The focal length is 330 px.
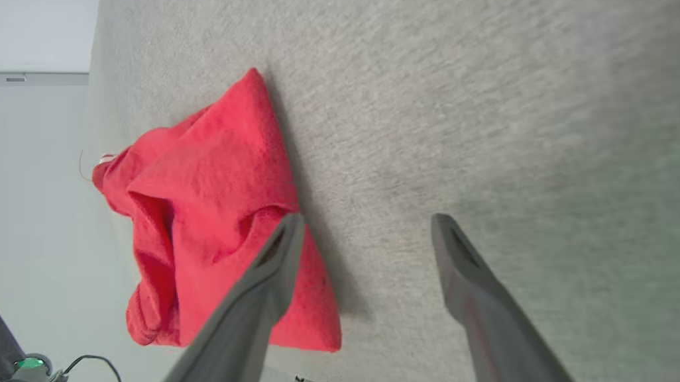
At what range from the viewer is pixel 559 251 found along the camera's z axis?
0.095 meters

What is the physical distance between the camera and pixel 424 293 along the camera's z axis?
134mm

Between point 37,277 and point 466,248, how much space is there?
1011 millimetres

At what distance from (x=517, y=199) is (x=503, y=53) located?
45mm

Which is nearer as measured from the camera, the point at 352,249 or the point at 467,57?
the point at 467,57

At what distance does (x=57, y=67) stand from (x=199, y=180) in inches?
39.52

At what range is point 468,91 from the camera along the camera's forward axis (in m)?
0.103

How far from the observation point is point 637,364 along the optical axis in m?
0.087

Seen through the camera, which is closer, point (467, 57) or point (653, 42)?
point (653, 42)

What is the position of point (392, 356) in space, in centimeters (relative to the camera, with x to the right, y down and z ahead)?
(2.6, 8.4, 15.9)

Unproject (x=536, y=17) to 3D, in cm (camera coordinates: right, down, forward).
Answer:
(5.4, -4.8, 8.6)

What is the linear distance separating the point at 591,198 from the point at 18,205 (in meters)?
1.052

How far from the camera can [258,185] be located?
0.530 ft

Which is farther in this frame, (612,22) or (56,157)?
(56,157)

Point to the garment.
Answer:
(205, 208)

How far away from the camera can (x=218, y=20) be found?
7.77 inches

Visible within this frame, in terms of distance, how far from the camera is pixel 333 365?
197 mm

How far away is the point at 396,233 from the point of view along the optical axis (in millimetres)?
135
